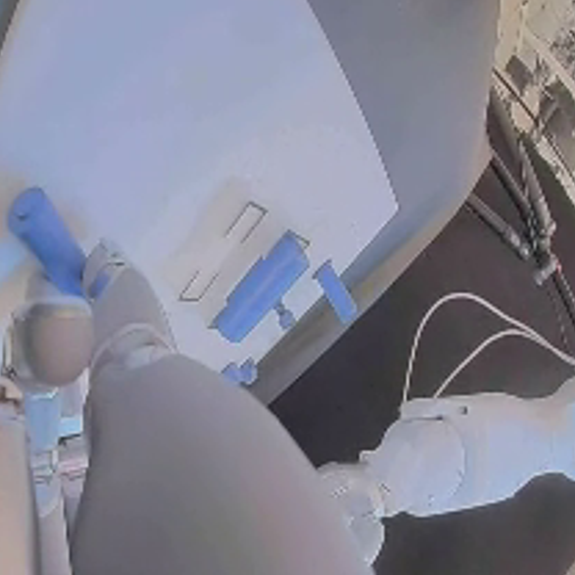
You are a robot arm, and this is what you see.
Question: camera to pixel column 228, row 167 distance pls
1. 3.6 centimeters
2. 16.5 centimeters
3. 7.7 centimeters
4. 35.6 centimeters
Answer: 2. 16.5 centimeters

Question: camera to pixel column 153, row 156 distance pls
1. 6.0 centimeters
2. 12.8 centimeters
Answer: 2. 12.8 centimeters

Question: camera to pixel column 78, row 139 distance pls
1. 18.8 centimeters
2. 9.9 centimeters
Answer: 2. 9.9 centimeters

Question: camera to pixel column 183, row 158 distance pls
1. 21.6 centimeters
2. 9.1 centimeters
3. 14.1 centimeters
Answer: 3. 14.1 centimeters

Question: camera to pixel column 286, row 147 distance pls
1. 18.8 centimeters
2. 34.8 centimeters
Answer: 1. 18.8 centimeters

